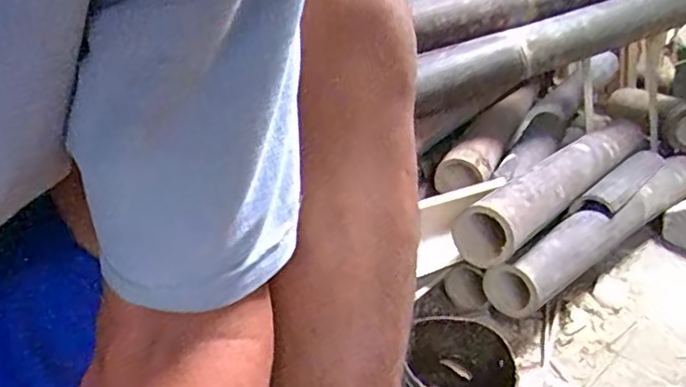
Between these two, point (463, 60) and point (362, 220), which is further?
point (463, 60)

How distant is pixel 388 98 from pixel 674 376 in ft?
1.841

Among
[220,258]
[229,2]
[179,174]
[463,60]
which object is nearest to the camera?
[229,2]

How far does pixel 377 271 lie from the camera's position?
0.335 metres

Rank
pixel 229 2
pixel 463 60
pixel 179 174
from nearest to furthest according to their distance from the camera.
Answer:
pixel 229 2 < pixel 179 174 < pixel 463 60

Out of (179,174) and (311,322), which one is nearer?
(179,174)

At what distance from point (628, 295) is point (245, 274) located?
27.48 inches

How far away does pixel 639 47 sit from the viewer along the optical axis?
52.33 inches

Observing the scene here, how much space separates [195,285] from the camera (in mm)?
261

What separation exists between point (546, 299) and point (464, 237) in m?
0.122

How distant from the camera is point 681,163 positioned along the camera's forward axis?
3.125 ft

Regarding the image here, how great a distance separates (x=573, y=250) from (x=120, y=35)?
2.105 ft

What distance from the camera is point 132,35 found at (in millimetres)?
213

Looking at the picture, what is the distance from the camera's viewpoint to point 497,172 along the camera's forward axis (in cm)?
83.2

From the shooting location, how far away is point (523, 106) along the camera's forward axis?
1.108m

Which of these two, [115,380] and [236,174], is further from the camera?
[115,380]

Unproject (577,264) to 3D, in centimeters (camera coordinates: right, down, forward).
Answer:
(27.0, 8.2, 71.6)

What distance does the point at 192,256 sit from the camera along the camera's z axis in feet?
0.832

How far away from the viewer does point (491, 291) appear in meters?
0.705

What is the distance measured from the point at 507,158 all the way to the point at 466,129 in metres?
0.090

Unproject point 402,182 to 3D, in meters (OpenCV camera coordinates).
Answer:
(0.032, -0.006, 0.335)

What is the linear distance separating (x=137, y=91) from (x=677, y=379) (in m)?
0.681

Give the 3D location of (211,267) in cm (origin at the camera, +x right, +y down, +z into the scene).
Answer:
(-5.5, 3.1, 26.1)
